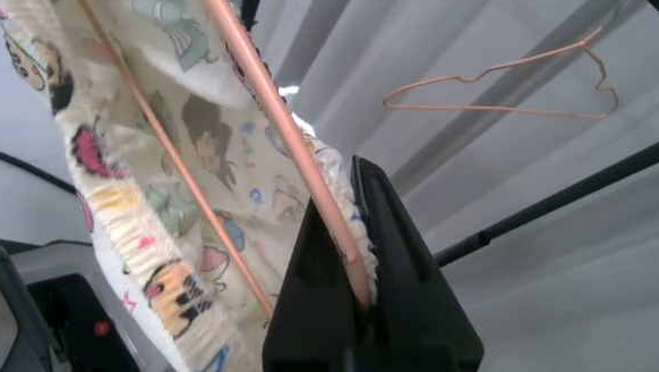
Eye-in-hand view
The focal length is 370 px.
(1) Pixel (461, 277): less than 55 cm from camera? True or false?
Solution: False
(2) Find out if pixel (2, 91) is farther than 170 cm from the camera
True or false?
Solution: False
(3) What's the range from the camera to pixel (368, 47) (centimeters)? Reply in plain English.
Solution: About 107.7 cm from the camera.
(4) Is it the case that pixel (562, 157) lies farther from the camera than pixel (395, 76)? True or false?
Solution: False
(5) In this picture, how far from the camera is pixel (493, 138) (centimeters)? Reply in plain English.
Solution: 92.6 cm or so.
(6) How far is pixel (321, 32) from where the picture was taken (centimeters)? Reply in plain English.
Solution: It's roughly 120.7 cm from the lens.
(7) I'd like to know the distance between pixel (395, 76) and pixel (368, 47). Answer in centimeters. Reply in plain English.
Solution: The distance is about 12.4 cm.
